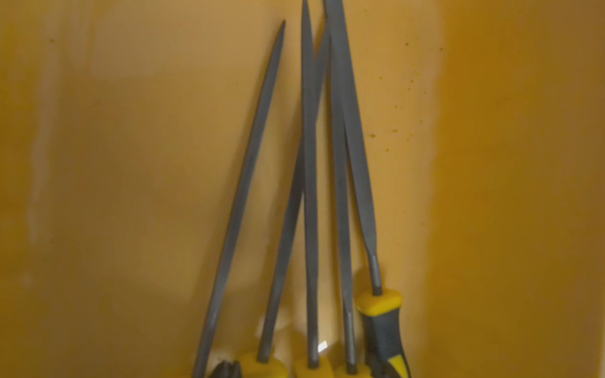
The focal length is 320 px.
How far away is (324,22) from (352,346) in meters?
0.112

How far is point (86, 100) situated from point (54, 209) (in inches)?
1.13

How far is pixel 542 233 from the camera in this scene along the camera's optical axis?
0.103m

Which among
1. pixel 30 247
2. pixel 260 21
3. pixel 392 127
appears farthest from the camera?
pixel 392 127

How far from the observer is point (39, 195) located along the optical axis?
3.24 inches

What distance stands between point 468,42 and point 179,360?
14.8cm

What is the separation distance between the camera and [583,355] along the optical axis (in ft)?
0.303

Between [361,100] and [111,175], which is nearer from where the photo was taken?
[111,175]

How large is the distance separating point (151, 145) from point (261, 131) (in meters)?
0.034

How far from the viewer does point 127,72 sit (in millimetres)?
91

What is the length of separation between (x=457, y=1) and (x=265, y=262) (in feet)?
0.386

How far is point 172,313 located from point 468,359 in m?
0.105

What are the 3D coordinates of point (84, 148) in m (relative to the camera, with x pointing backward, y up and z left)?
(-0.087, 0.010, 0.060)

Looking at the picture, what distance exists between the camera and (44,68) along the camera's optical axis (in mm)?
81

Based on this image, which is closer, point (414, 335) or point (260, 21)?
point (260, 21)

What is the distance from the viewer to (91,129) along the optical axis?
8.7cm

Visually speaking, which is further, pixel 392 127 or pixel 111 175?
pixel 392 127

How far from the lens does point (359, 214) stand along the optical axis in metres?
0.122

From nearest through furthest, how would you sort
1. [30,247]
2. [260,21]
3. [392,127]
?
1. [30,247]
2. [260,21]
3. [392,127]

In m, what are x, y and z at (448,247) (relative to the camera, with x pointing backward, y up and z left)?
(-0.130, -0.022, -0.058)

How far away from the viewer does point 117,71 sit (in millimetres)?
90

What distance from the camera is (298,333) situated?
0.116m

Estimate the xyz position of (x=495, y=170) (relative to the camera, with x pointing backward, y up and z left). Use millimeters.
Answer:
(-116, 6, -68)
